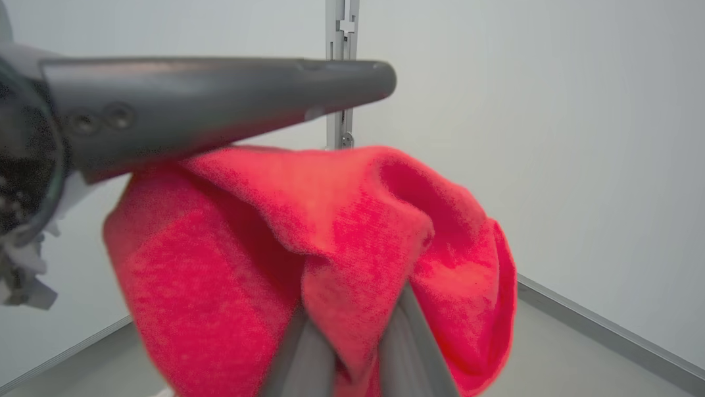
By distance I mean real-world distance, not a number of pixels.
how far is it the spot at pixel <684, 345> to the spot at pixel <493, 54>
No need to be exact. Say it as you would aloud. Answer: Fifty-four centimetres
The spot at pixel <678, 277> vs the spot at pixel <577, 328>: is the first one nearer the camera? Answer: Yes
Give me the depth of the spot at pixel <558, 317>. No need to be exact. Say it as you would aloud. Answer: Sixty centimetres
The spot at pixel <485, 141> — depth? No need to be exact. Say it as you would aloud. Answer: Fifty-seven centimetres
